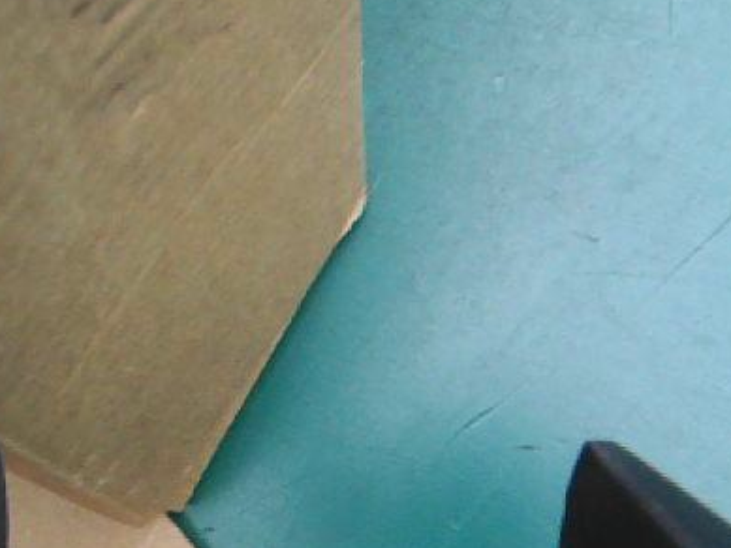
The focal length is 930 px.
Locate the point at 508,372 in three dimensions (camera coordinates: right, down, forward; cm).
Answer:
(3.6, 2.5, 24.0)

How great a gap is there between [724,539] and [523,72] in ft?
0.57

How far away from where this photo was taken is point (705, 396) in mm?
235

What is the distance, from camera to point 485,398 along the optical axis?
0.784 ft

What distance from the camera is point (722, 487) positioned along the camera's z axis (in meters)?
0.23

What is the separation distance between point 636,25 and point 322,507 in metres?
0.15

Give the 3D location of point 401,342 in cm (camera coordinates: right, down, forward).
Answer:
(0.9, 1.8, 24.3)

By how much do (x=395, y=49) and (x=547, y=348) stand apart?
0.09 metres

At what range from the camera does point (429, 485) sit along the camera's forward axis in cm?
23.6

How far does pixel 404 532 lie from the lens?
23.5 centimetres

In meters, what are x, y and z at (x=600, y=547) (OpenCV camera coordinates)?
(0.027, 0.032, 0.113)

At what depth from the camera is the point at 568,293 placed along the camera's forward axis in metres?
0.24

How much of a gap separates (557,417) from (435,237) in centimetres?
5.5

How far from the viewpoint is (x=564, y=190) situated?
0.809 feet

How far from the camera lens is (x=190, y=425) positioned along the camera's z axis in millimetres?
208

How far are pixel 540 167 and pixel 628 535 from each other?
0.15 meters

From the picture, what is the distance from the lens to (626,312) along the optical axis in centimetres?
24.0
